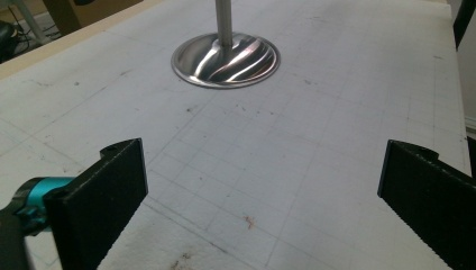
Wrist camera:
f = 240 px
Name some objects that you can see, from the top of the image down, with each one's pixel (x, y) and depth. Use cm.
1. cardboard box: [69, 17]; 141.1 cm
2. shiny metal stand: [227, 59]; 31.9 cm

